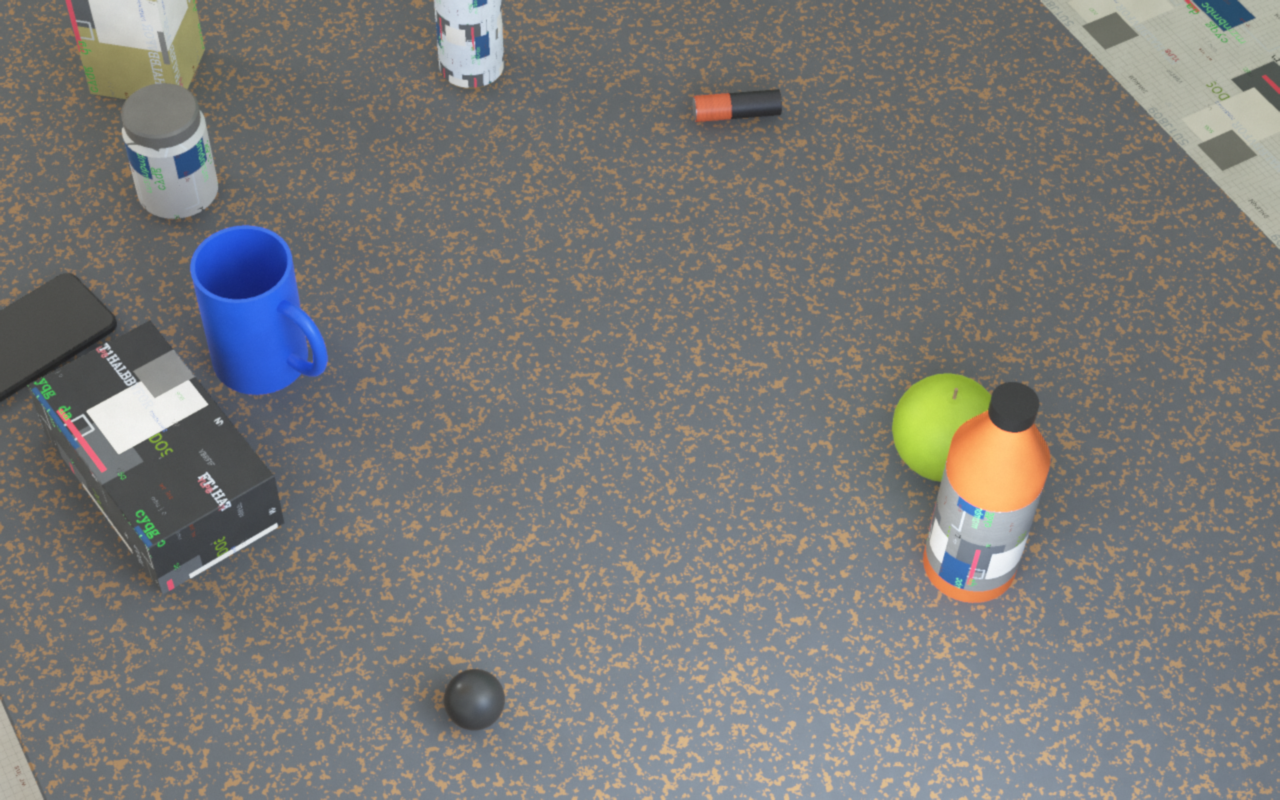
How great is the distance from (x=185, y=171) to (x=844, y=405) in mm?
525

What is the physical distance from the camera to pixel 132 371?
1461 millimetres

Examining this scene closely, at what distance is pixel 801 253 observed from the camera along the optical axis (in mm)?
1617

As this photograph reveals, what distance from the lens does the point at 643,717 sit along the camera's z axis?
1.378m

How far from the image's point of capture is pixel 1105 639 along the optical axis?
4.660 ft

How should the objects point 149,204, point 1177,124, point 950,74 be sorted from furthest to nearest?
point 1177,124, point 950,74, point 149,204

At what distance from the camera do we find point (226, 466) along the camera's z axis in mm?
1416

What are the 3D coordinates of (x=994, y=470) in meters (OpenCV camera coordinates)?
(0.224, 0.044, 1.322)

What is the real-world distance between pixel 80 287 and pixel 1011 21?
0.798 m

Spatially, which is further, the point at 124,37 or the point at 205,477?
the point at 124,37

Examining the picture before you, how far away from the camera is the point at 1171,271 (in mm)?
1615

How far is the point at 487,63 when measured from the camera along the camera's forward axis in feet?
5.548

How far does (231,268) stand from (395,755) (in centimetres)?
38.3

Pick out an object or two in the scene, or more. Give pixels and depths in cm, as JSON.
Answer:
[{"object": "box", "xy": [157, 455], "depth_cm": 142.0}, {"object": "bottle", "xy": [988, 498], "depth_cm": 133.4}]

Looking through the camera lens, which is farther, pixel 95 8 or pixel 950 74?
pixel 950 74

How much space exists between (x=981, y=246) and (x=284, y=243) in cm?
53.7

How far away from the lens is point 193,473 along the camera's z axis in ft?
4.632

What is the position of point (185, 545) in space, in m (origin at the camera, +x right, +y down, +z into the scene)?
(-0.304, 0.097, 1.401)
